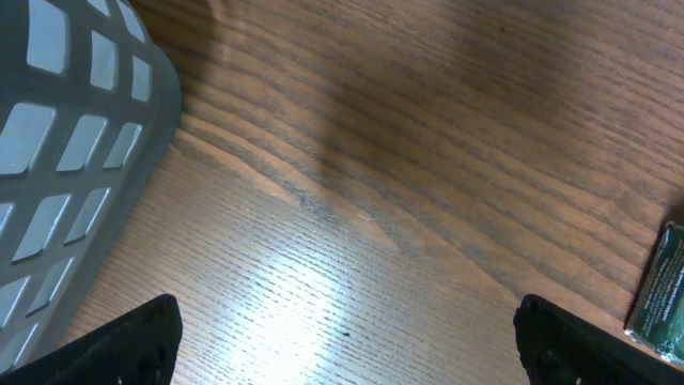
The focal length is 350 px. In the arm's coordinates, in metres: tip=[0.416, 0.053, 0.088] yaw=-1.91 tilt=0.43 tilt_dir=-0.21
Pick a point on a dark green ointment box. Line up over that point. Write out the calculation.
Dark green ointment box: pixel (654, 329)
Where the gripper would land: (354, 248)
Offset right in the picture ≈ 0.150 m
Offset up in the picture ≈ -0.035 m
Picture right, in the arm's axes = (cos(yaw), sin(yaw)) = (cos(-1.91), sin(-1.91)) = (-0.333, -0.943)
Picture up, in the arm's axes = (-sin(yaw), cos(yaw)) = (0.943, -0.333)
Move = offset right * picture right + offset up * picture up = 0.150 * (-0.333, -0.943) + (-0.035) * (0.943, -0.333) = (-0.083, -0.130) m
New position = tip + move = (0.416, 0.053) + (-0.083, -0.130) = (0.333, -0.077) m
Length of the move = sqrt((-0.083)^2 + (-0.130)^2) = 0.154 m
Lined up before moving (within 0.02 m)? 0.154 >= 0.02, so no
